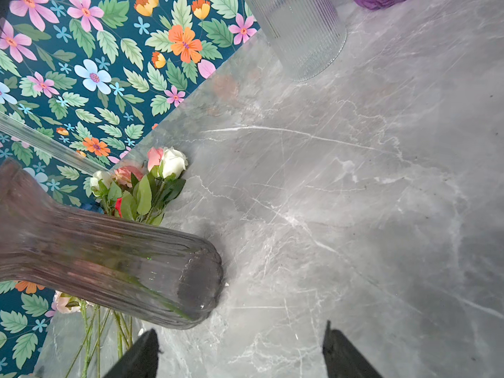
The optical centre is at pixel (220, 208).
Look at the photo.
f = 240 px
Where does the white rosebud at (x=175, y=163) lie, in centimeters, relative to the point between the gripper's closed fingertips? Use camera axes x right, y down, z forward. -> (-11.4, -12.2, 33.6)
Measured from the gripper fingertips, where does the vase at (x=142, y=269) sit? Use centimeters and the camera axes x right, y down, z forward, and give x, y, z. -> (-9.2, 0.7, 13.3)
